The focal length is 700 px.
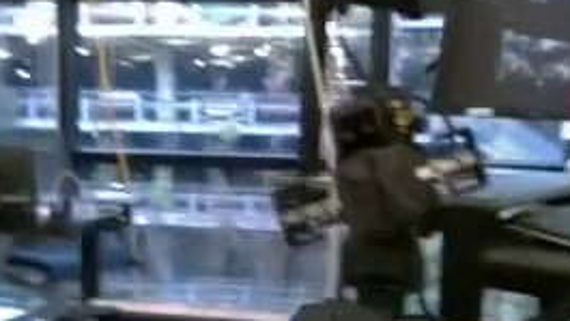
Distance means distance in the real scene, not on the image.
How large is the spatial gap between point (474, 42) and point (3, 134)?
2569 millimetres

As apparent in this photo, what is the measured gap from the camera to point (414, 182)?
1.929 feet

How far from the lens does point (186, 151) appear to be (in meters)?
3.04

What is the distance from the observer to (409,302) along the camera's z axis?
2.455 ft

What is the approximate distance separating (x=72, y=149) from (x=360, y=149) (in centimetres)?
263.2

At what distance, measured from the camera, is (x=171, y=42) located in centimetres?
301.2

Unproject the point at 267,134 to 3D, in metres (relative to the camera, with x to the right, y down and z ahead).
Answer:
(-0.077, -0.106, 3.014)

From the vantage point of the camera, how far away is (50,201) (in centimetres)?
213.9

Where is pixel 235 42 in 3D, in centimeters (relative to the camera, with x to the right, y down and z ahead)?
(-21.3, -49.8, 299.9)

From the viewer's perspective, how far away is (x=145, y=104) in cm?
303.6

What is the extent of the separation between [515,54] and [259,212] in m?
2.02

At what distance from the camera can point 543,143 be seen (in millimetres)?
2674

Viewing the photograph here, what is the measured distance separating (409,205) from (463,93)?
501 mm

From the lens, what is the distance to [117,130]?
3050mm

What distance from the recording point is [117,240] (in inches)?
103.12

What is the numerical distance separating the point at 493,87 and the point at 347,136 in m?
0.52

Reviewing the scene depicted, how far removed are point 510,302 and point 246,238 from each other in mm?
2056

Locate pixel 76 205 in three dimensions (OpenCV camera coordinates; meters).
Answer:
(-0.680, 0.148, 2.238)
